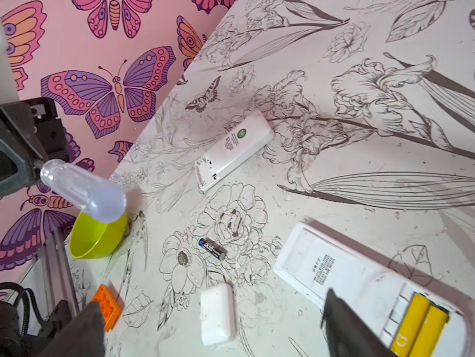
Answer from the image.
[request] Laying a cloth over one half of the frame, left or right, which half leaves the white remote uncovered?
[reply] left
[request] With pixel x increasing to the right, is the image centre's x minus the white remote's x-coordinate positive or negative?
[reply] negative
